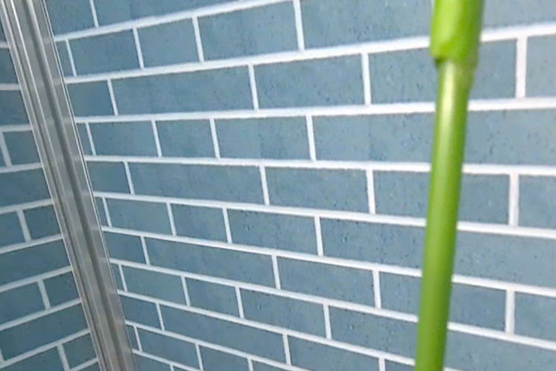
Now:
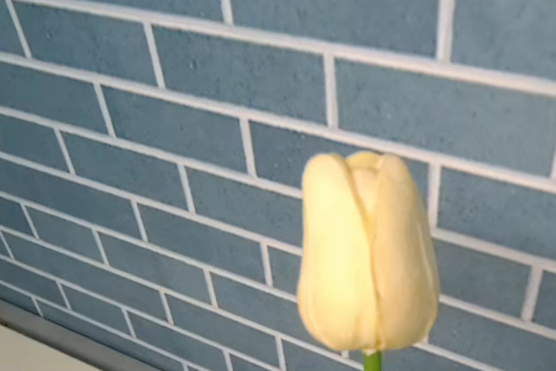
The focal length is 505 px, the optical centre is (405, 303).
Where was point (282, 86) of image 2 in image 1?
[407, 340]
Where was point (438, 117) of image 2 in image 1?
[507, 362]
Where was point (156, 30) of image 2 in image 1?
[329, 306]
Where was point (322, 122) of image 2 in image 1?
hidden
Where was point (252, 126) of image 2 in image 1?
[385, 361]
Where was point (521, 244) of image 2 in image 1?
out of view
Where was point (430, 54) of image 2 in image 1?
[501, 328]
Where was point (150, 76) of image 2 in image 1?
[320, 330]
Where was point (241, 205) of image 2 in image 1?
out of view
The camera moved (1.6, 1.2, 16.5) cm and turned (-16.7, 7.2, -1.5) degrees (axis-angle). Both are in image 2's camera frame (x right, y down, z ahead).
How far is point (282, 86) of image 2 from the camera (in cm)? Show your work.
Match in image 1: (407, 340)
Lens distortion: small, but non-square pixels can throw off triangulation
Depth by eye ≈ 28.8 cm
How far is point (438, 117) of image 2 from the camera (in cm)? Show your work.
Match in image 1: (507, 362)
Lens distortion: small, but non-square pixels can throw off triangulation
Depth by eye ≈ 25.6 cm
